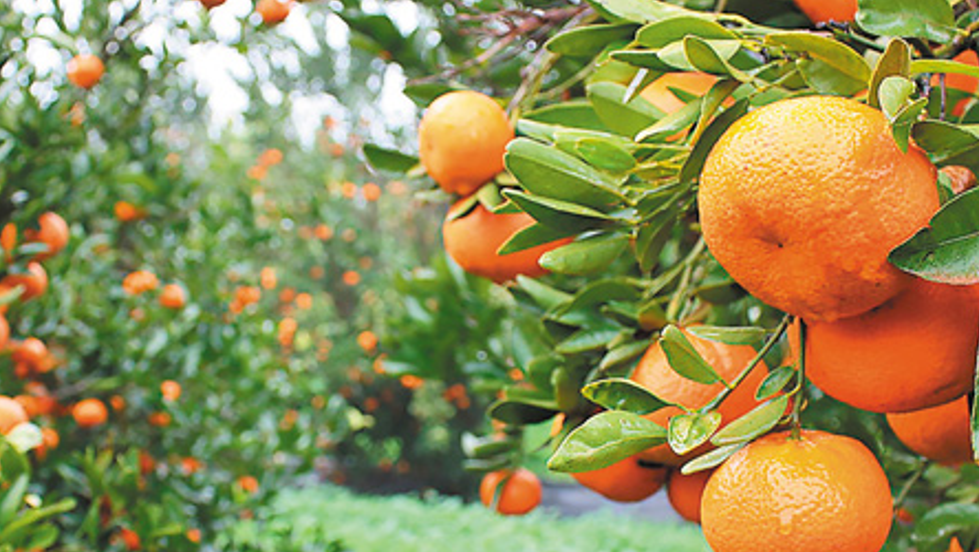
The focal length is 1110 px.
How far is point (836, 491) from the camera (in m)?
0.38
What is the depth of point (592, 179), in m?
0.42
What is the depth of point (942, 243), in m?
0.33
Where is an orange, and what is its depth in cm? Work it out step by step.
Location: (814, 206)
Endpoints: (702, 179), (920, 228)
Apparent size = √((920 − 702)² + (228 − 179)²) = 223 px
Actual size ≈ 6.9 cm
Distance = focal length × actual size ÷ apparent size = 1110 × 6.9 ÷ 223 = 34.3 cm
